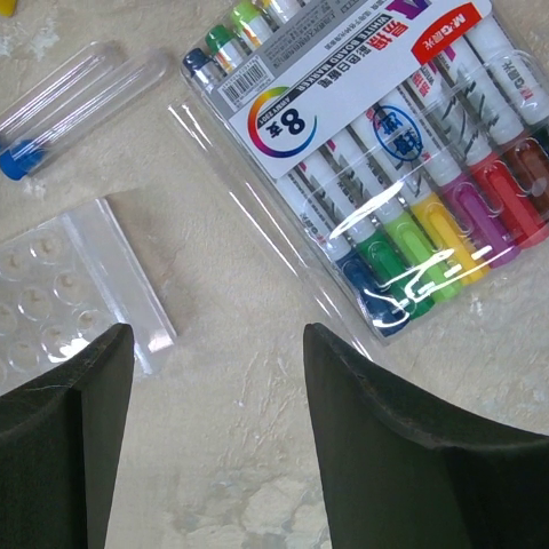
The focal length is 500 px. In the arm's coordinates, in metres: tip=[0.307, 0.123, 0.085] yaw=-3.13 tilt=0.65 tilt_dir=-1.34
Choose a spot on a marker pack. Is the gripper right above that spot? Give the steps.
Marker pack: at (380, 122)
Spot straight below the gripper: (248, 273)
Offset right in the picture ≈ 0.051 m
Offset up in the picture ≈ 0.062 m
Picture right, in the arm's axes = (cos(yaw), sin(yaw)) = (cos(-3.13), sin(-3.13)) = (-1.000, -0.012)
Picture up, in the arm's axes = (-sin(yaw), cos(yaw)) = (0.012, -1.000)
Move = offset right × picture right + offset up × picture up = 0.051 × (-1.000, -0.012) + 0.062 × (0.012, -1.000) = (-0.050, -0.063) m
Target = tip + move = (0.307, 0.123) + (-0.050, -0.063) = (0.257, 0.060) m
Length of the move = √((-0.050)² + (-0.063)²) = 0.080 m
Lined up (within 0.02 m)? 0.080 ≥ 0.02, so no
